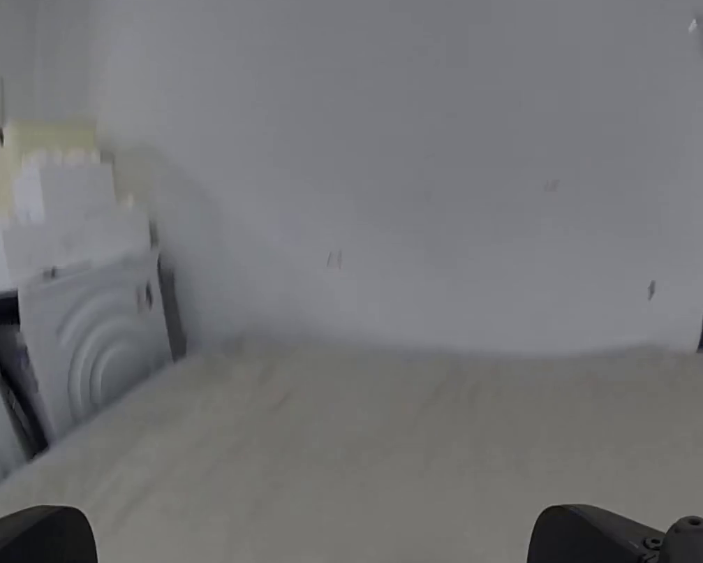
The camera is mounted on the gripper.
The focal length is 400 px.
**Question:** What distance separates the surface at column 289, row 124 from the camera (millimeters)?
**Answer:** Around 1152 mm.

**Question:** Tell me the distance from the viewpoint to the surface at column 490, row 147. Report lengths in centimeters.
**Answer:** About 102.1 cm.

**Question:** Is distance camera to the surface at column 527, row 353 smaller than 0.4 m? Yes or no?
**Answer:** no

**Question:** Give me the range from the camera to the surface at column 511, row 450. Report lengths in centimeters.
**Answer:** Roughly 62.5 cm.

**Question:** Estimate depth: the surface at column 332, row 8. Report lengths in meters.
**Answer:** That's 1.033 m.

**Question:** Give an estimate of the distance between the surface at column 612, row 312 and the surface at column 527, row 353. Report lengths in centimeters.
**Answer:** About 29.0 cm, straight-line.

